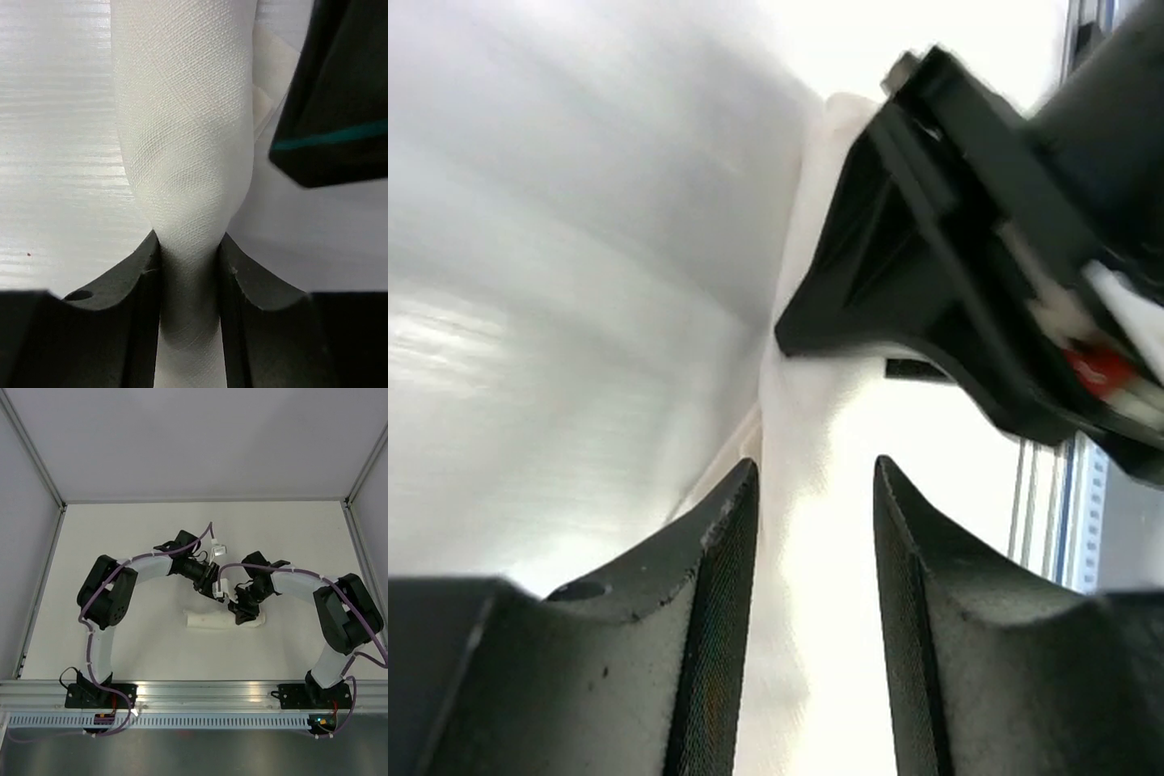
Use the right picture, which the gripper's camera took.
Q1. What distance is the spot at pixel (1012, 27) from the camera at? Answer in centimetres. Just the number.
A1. 35.1

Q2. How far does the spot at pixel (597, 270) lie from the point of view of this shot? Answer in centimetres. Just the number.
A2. 17.4

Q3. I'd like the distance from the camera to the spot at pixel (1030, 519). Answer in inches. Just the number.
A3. 14.1

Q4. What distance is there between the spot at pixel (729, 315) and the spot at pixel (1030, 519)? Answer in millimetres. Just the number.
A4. 244

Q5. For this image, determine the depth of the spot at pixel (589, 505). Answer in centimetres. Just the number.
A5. 17.2

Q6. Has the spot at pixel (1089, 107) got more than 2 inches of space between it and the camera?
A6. yep

